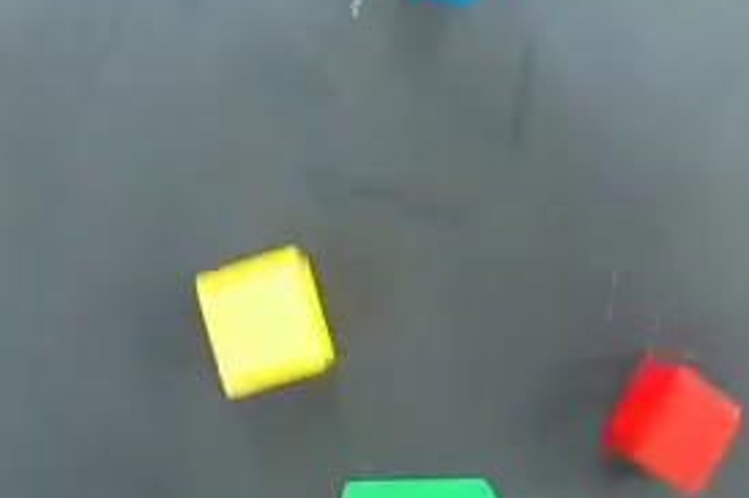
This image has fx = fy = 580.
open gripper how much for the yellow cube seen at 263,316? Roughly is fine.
Somewhere near 3 cm.
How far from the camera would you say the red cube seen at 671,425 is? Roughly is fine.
16 cm or so.
